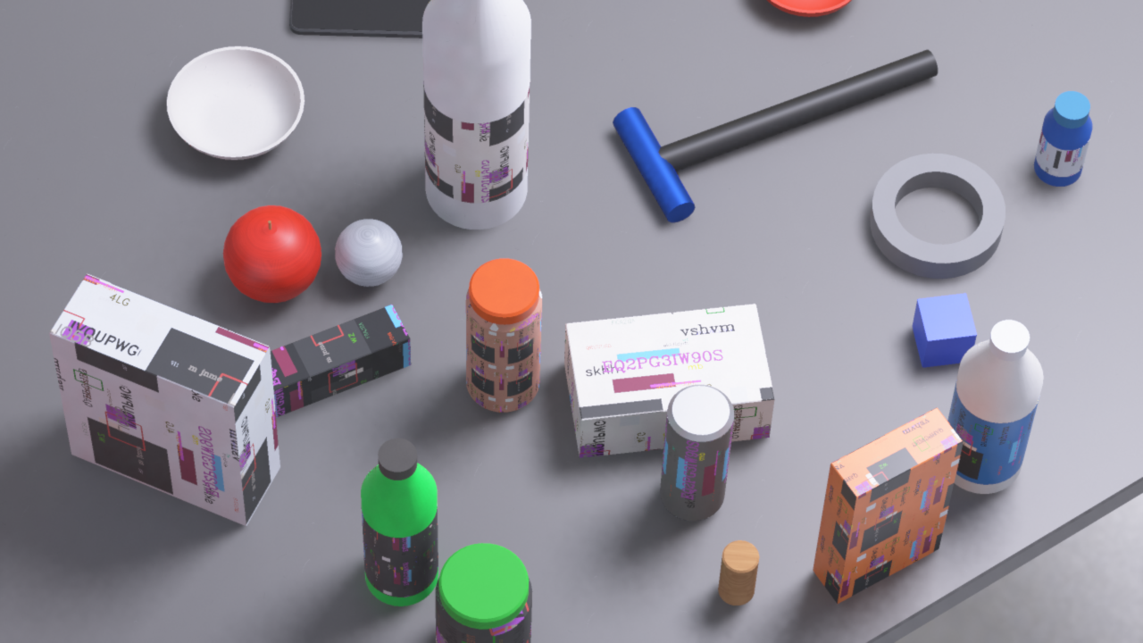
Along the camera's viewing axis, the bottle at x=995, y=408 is 2.8 m out.
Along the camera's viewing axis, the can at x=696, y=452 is 2.8 m out.
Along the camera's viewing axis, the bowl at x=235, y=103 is 3.1 m out.
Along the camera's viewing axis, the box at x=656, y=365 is 2.9 m out.
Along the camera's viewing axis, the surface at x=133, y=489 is 2.9 m out.
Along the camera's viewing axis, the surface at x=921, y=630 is 3.8 m out.
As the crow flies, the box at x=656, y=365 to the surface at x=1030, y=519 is 0.3 m.
